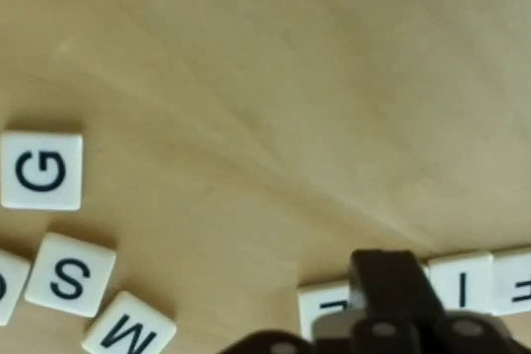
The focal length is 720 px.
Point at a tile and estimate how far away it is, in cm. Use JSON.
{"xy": [67, 286], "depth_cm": 18.2}
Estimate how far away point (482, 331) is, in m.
0.127
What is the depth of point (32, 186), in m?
0.172
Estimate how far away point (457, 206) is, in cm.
19.9
